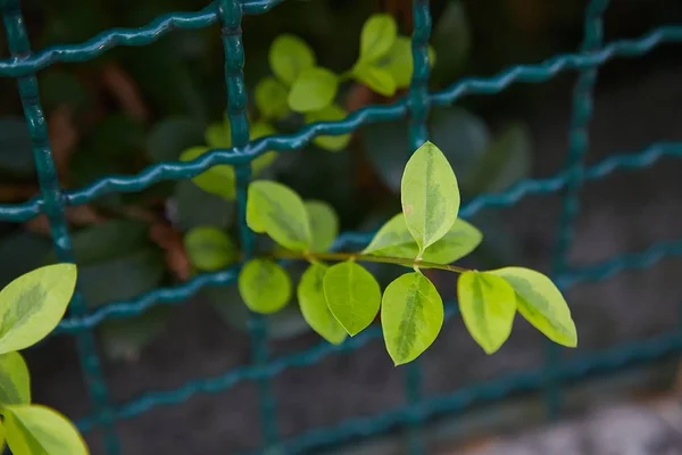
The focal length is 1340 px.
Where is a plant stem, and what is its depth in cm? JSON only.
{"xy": [365, 259], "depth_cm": 46.0}
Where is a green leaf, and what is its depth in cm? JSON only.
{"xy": [429, 196], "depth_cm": 42.8}
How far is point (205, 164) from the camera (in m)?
0.481
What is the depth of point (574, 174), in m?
0.561
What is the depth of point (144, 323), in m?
0.570
